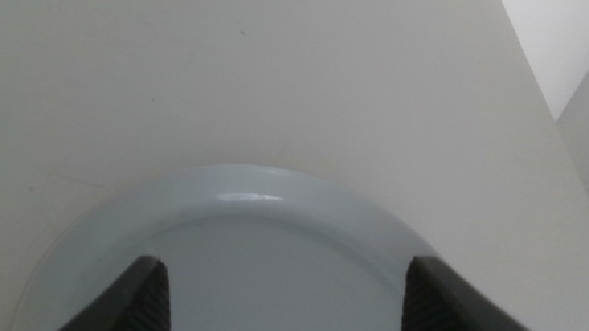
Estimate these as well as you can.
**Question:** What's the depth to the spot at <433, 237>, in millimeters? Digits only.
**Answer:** 325

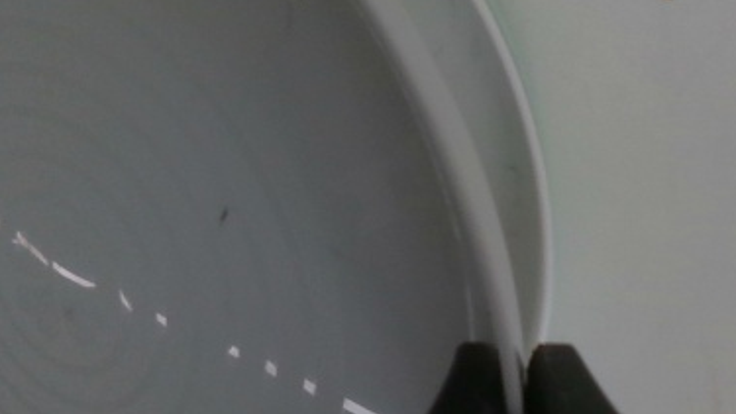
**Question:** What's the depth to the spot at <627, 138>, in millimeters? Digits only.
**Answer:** 181

